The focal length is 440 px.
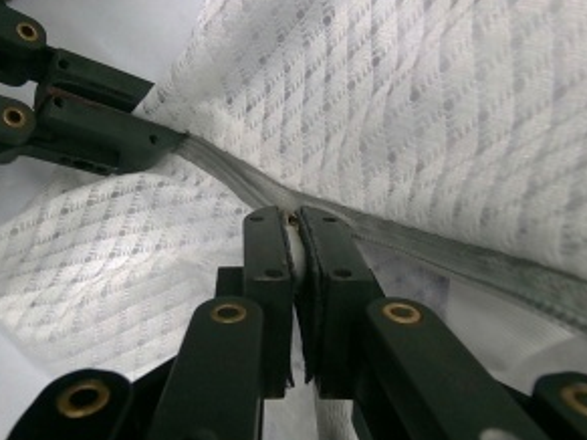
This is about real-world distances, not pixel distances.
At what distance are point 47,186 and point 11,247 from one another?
0.027 m

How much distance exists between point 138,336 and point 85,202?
4.0 cm

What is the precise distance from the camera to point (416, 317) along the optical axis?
71 mm

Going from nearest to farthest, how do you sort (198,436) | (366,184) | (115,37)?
(198,436) → (366,184) → (115,37)

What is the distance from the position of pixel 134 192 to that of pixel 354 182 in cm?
6.0

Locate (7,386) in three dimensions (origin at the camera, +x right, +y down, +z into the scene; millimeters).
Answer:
(-87, 51, 124)

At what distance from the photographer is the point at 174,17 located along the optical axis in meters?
0.166

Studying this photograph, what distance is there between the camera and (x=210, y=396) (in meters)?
0.052

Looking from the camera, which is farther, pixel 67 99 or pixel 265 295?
pixel 67 99

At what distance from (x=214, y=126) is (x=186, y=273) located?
4.1cm

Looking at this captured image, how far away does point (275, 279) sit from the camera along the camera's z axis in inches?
2.93

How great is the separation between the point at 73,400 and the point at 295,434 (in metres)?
0.058

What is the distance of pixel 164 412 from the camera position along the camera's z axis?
0.049m

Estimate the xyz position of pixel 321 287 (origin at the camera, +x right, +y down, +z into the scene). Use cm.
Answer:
(0.5, 1.2, 7.8)

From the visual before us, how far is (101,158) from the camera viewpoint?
119 mm

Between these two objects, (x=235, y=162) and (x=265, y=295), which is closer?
(x=265, y=295)

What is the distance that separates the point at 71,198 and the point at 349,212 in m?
0.077

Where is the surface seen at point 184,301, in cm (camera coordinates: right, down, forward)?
(-3.0, 2.2, 11.8)

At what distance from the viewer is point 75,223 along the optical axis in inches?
4.58

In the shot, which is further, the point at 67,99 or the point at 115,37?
the point at 115,37

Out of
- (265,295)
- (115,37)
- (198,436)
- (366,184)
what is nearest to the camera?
(198,436)

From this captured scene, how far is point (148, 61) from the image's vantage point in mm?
160

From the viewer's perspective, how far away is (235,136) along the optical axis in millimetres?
113
